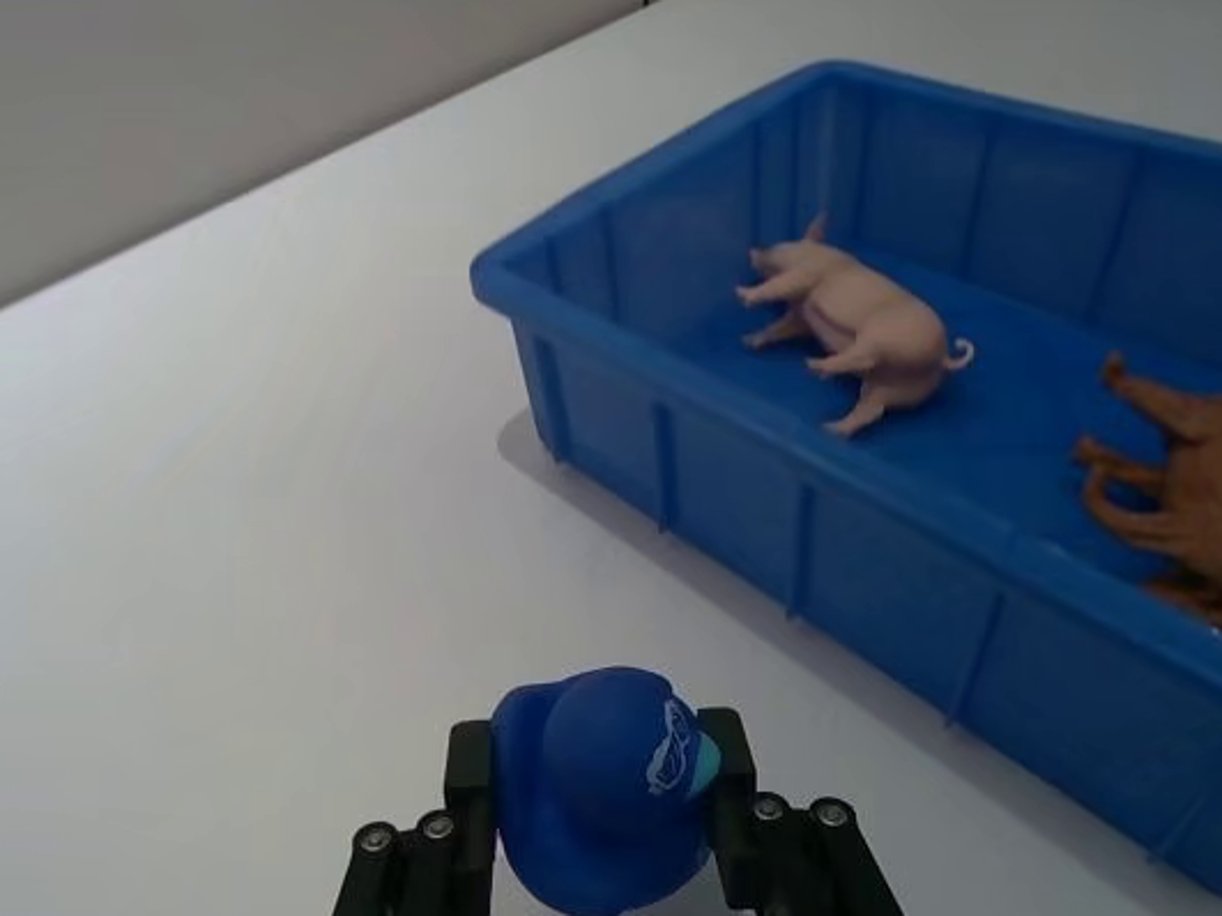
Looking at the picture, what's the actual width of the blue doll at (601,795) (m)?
I'd put it at 0.039 m.

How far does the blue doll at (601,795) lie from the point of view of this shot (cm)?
The blue doll at (601,795) sits about 15.1 cm away.

